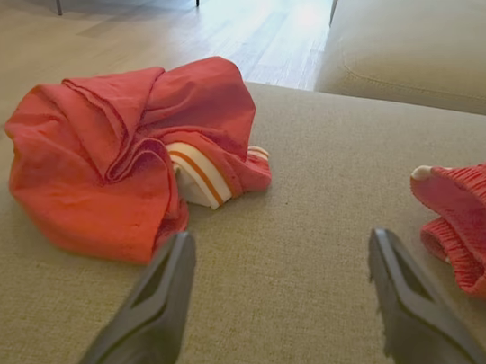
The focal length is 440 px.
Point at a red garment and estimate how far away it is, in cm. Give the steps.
Pixel: (93, 127)
Edge pixels: (9, 185), (247, 150)
Apparent size = √((247 - 9)² + (185 - 150)²) = 241 px
True size ≈ 15.5 cm
Depth = focal length · true size / apparent size = 440 · 15.5 / 241 = 28.3 cm
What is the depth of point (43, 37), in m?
1.718
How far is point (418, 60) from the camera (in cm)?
75.0
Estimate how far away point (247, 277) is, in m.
0.259
